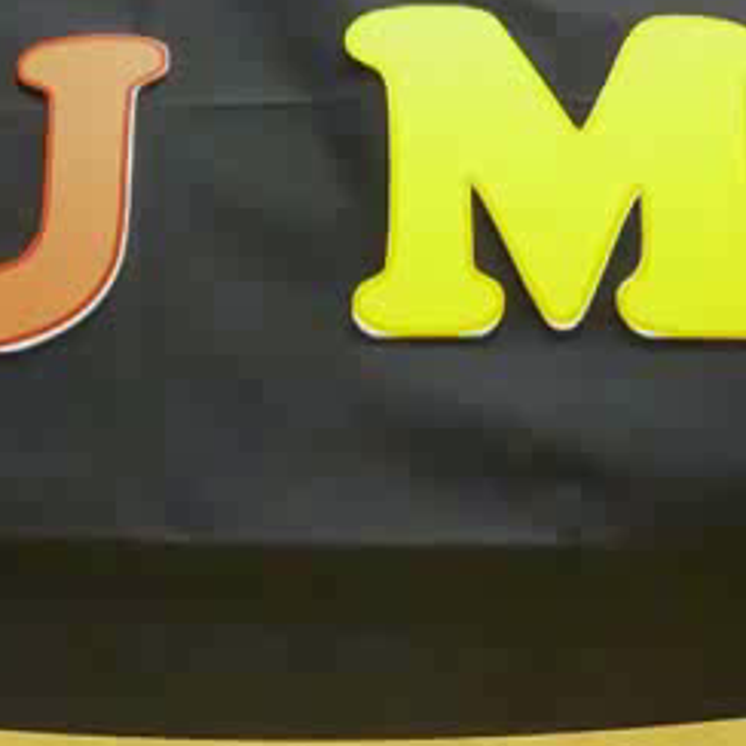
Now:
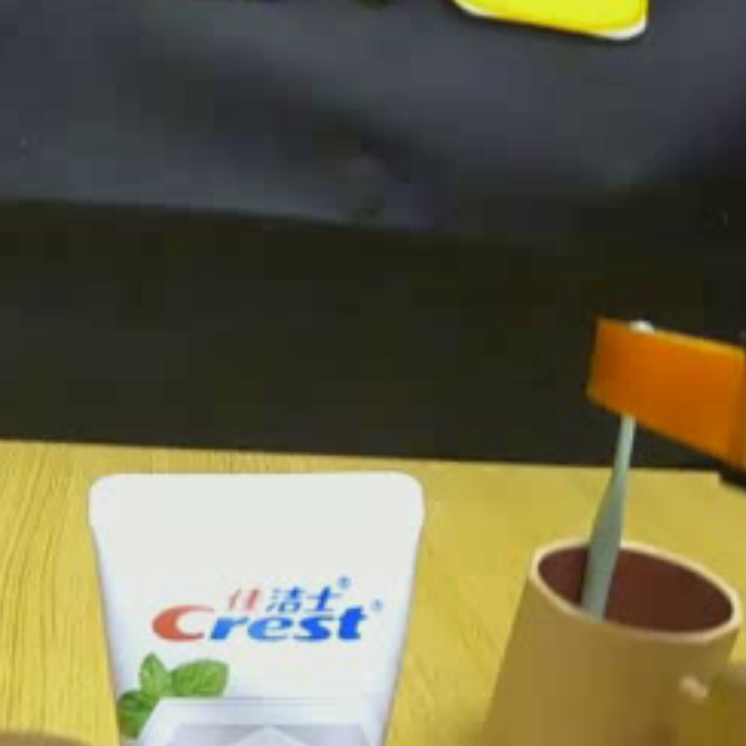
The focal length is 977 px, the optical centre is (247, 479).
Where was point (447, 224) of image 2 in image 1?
[643, 527]
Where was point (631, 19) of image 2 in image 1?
out of view
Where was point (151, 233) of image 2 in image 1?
[394, 559]
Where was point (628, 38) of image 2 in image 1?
out of view
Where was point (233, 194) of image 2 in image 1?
[462, 520]
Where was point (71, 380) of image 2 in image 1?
[332, 684]
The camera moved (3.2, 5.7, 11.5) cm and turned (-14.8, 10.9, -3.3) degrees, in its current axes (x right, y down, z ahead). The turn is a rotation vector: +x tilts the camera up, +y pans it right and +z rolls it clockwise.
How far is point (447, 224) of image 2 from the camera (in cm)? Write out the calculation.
In image 1: (643, 527)
Lens distortion: too large to triangulate
Estimated depth ~ 59.9 cm
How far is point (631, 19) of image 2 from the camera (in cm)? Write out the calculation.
In image 1: out of view, so can't triangulate
Estimated depth ~ 56.4 cm
